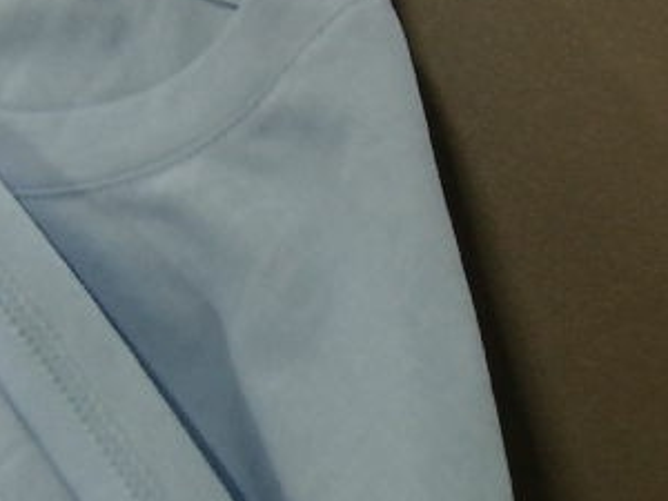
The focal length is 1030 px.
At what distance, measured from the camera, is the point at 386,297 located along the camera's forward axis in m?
0.193

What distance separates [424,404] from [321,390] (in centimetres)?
2.3

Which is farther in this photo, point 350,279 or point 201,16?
point 201,16

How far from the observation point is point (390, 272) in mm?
195

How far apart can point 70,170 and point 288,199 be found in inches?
2.04

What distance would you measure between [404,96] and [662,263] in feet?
0.197

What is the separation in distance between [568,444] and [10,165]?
0.136 m

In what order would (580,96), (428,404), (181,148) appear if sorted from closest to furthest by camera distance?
1. (428,404)
2. (580,96)
3. (181,148)

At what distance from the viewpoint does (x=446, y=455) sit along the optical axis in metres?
0.173

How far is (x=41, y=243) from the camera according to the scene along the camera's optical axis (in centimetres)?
22.7

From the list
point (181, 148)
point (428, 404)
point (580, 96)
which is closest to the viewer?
point (428, 404)

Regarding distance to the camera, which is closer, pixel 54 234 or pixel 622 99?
pixel 622 99

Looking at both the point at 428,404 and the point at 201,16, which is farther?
the point at 201,16

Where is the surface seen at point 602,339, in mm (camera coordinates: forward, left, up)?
(191, -50, -17)

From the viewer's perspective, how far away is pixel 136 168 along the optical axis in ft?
0.736

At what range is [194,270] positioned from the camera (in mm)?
217

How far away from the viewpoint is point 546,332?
0.194m

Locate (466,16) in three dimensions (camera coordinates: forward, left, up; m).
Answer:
(0.208, -0.026, 0.046)

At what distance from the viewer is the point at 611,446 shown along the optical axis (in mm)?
188

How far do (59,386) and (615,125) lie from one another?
4.91 inches

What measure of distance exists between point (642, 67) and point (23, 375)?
0.464 ft

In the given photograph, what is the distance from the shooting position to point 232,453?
20.3cm

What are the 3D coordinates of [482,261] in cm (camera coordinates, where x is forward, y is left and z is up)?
(20.0, -2.9, -0.2)
